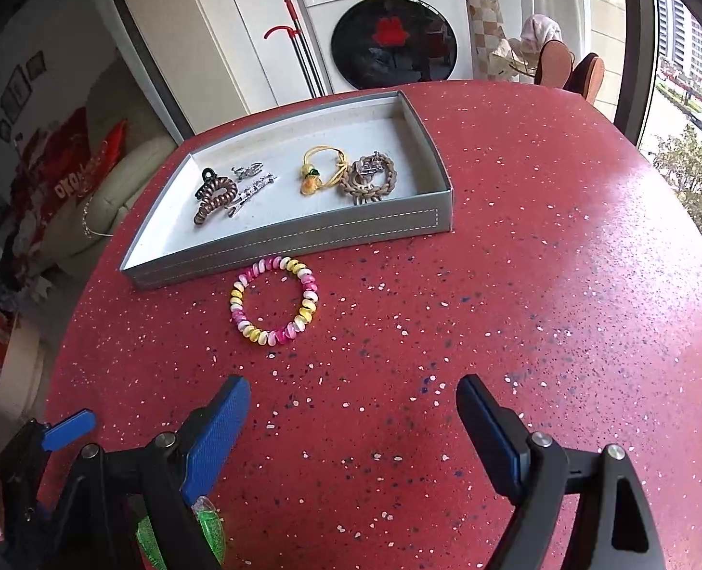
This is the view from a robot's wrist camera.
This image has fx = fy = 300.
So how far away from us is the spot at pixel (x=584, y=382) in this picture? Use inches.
4.7 in
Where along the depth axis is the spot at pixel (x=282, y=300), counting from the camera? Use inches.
7.7 in
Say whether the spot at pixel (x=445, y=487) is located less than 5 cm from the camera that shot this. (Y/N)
N
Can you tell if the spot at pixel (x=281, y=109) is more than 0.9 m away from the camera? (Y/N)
N
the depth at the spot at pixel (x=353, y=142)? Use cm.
29.1 cm
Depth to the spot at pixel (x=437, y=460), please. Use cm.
12.1 cm
